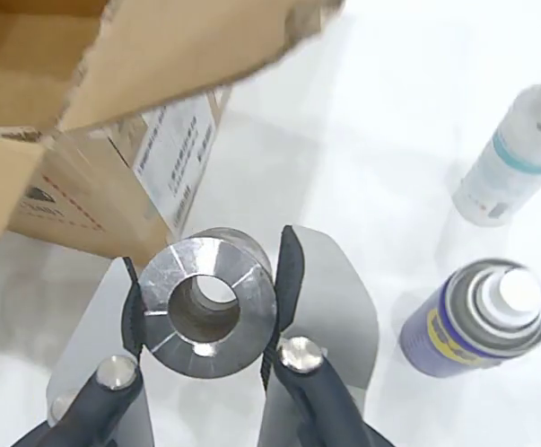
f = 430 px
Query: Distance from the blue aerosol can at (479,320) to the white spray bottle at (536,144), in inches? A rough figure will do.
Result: 4 inches.
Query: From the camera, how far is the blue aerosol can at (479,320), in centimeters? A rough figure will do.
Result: 19 centimeters.
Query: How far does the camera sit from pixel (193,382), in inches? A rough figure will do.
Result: 11 inches.
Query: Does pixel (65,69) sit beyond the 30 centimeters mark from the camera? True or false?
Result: True.
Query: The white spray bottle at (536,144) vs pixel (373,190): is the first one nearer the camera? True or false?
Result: True.
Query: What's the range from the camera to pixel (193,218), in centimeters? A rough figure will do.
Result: 33 centimeters.
